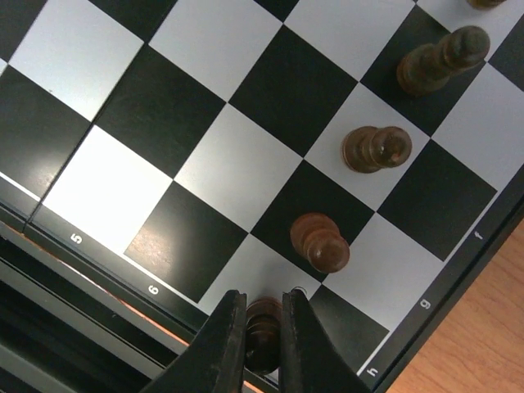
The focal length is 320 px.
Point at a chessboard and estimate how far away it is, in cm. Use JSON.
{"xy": [173, 130], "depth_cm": 10.7}
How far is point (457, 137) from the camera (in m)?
0.110
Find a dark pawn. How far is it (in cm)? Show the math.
Position in the image: (426, 69)
Edge pixels: (399, 82), (489, 37)
Size in the image = √((489 − 399)² + (82 − 37)²) = 101 px
True size ≈ 2.8 cm
Depth = focal length × true size / size in the image = 320 × 2.8 / 101 = 8.9 cm
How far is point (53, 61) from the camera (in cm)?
10.4
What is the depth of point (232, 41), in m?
0.105
